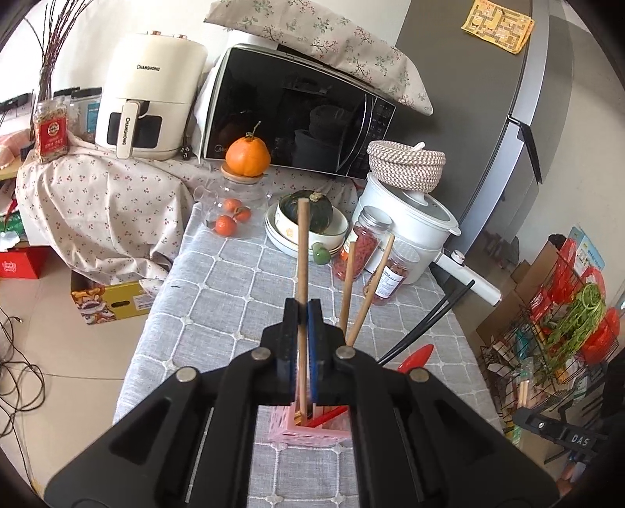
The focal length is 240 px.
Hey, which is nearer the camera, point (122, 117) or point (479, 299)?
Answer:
point (122, 117)
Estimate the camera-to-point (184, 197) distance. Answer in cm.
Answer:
roughly 47.4 cm
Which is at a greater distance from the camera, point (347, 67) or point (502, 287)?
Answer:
point (502, 287)
